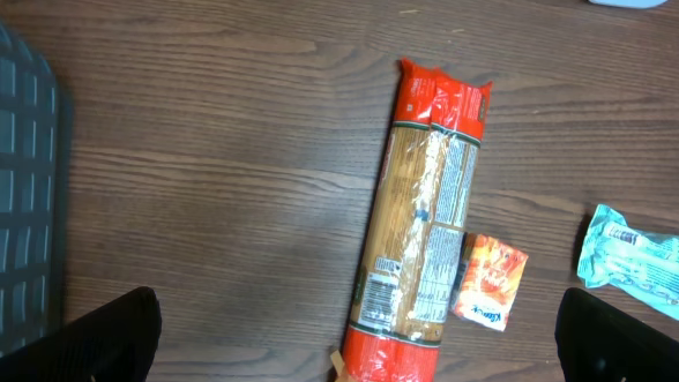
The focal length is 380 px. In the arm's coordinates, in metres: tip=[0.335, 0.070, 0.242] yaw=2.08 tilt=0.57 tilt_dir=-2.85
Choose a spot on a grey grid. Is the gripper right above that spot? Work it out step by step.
Grey grid: at (19, 82)
Where the gripper would land: (315, 240)
Error right in the picture ≈ -0.199 m
Error up in the picture ≈ 0.109 m
Picture right, in the arm's axes = (cos(yaw), sin(yaw)) = (cos(2.08), sin(2.08)) = (-0.487, 0.873)
Picture up, in the arm's axes = (-sin(yaw), cos(yaw)) = (-0.873, -0.487)
Move = error right · picture right + error up · picture up = -0.199 · (-0.487, 0.873) + 0.109 · (-0.873, -0.487) = (0.002, -0.227) m
New position = tip + move = (0.335, 0.070) + (0.002, -0.227) = (0.337, -0.157) m
Distance to move = √(0.002² + (-0.227)²) = 0.227 m
Lined up (within 0.02 m)? 0.227 ≥ 0.02, so no
